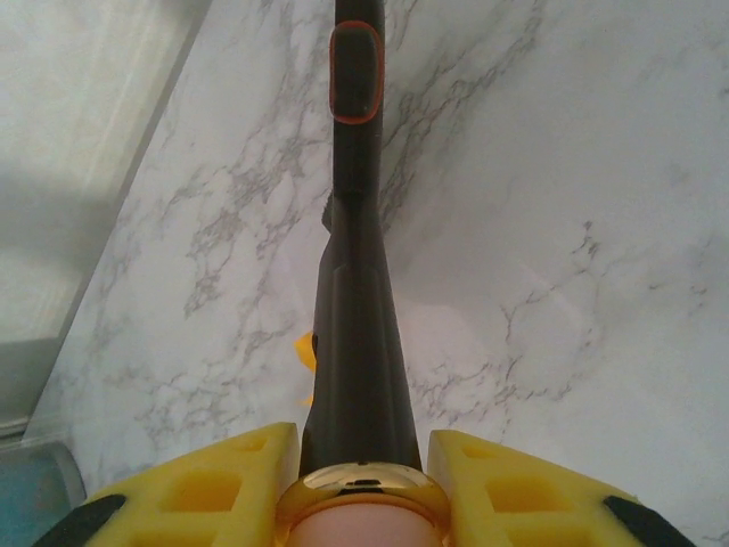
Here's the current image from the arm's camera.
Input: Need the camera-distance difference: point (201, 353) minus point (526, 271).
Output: 17.6 cm more distance.
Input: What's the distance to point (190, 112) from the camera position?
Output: I'd say 39.1 cm.
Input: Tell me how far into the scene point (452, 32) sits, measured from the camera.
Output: 23.2 cm from the camera.
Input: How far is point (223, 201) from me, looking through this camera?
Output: Roughly 36.2 cm.
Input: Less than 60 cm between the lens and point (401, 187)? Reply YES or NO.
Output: YES.
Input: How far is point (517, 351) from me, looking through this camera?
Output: Roughly 21.2 cm from the viewpoint.
